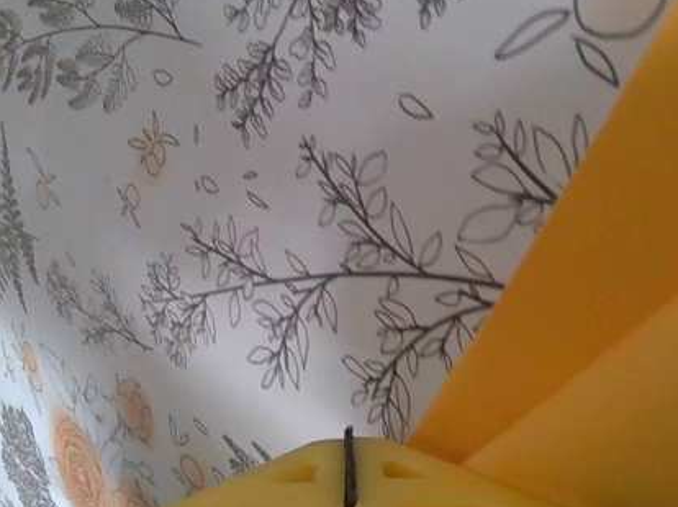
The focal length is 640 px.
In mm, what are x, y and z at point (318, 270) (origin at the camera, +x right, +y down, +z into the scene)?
(-3, 3, 103)

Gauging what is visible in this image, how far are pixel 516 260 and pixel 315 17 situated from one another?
0.148ft

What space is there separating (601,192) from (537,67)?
0.016m

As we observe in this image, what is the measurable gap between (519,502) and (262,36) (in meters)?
0.075

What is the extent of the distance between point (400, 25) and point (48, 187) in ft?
0.420

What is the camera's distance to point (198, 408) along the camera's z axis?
0.461 ft

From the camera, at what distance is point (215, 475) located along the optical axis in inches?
5.56

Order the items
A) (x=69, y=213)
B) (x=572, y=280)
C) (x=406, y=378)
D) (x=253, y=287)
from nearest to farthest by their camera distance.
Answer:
(x=572, y=280) < (x=406, y=378) < (x=253, y=287) < (x=69, y=213)

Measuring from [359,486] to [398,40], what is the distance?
5.5cm

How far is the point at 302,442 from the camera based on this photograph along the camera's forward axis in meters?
0.116

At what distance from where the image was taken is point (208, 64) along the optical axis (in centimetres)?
11.1

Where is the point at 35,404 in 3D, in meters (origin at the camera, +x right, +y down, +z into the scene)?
(-0.104, 0.052, 0.222)

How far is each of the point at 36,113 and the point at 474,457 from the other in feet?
0.478

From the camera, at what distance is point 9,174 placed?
193 millimetres

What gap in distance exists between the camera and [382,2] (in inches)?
3.23

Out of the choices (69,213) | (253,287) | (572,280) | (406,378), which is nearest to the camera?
(572,280)

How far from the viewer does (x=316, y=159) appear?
0.319 ft

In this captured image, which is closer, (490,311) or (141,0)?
(490,311)

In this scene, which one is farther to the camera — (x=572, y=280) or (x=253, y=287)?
(x=253, y=287)

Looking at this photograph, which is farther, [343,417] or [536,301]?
[343,417]

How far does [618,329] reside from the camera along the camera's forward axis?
0.207ft

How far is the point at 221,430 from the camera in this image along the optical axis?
13.6cm

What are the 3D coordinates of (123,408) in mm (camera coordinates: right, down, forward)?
(-56, 40, 169)
